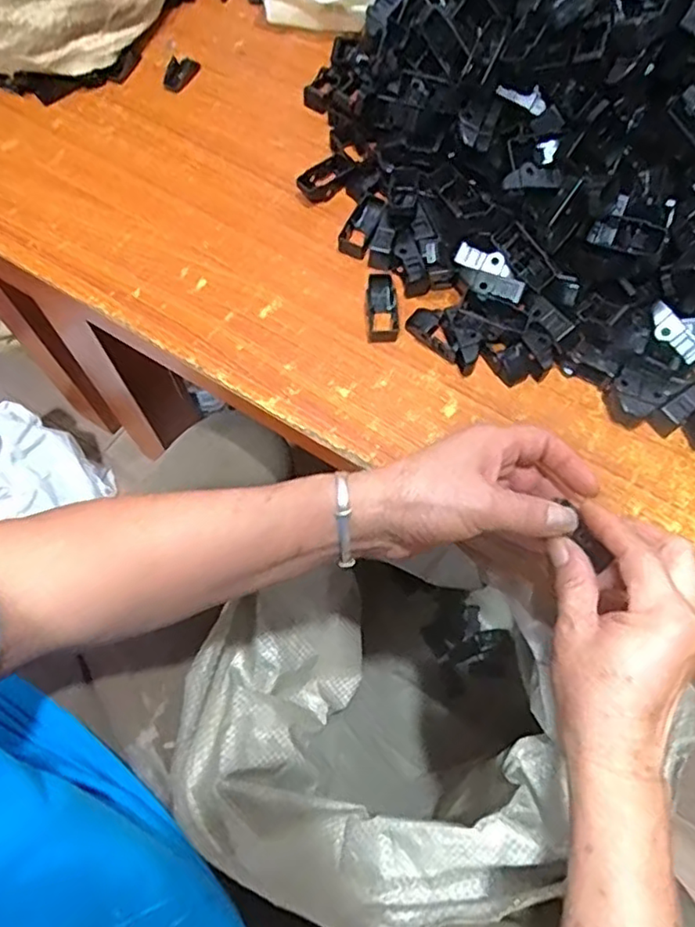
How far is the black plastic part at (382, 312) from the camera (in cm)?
46.3
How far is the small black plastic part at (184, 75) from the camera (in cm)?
55.5
